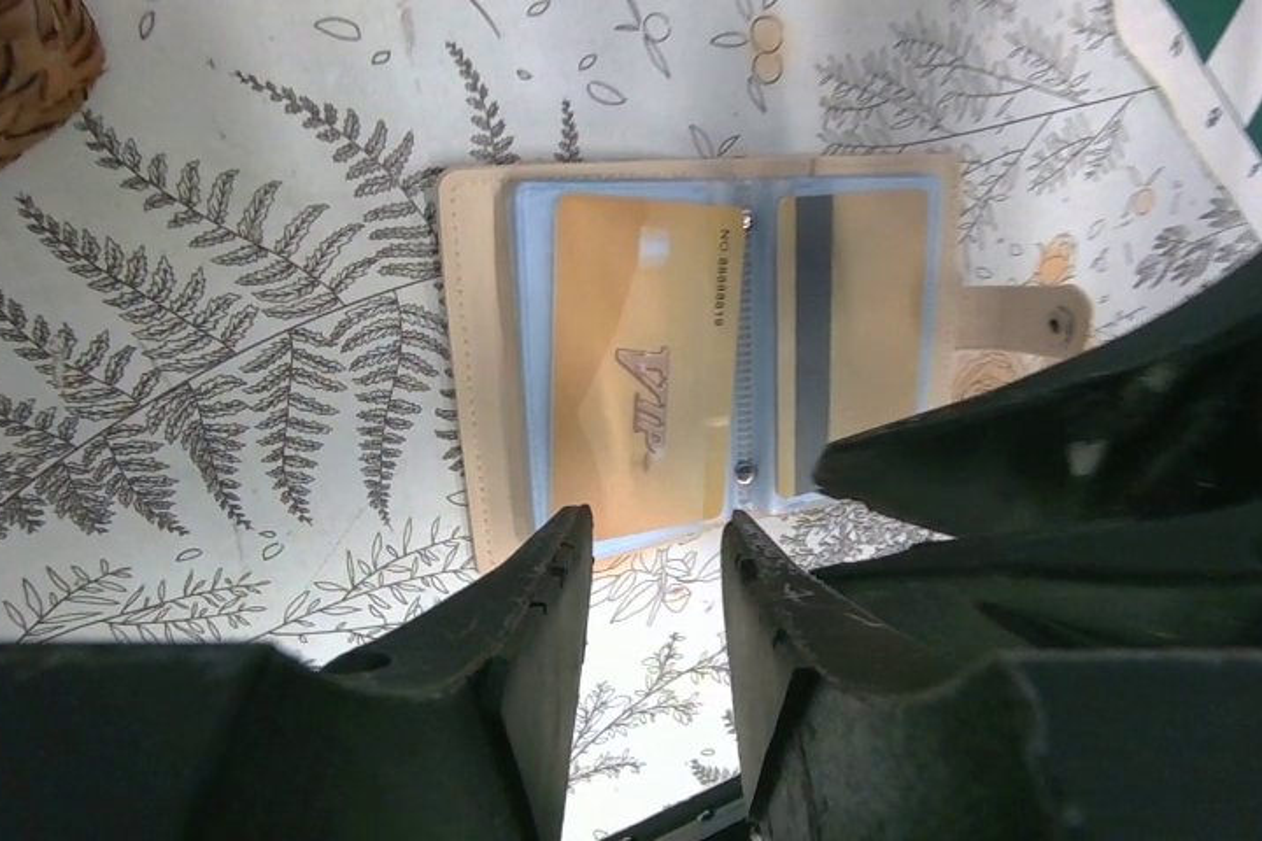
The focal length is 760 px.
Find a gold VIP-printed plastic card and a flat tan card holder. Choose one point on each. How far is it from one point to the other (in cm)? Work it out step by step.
Gold VIP-printed plastic card: at (645, 375), depth ≈ 19.3 cm
Flat tan card holder: at (465, 351), depth ≈ 18.3 cm
Gap in the image plane ≈ 4.4 cm
Depth gap = 19.3 − 18.3 = 1.0 cm
Distance = √(gap in the image plane² + depth gap²) = √(4.4² + 1.0²) = 4.5 cm
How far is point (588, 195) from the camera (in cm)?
17.9
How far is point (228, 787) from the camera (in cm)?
3.1
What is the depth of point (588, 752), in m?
0.231
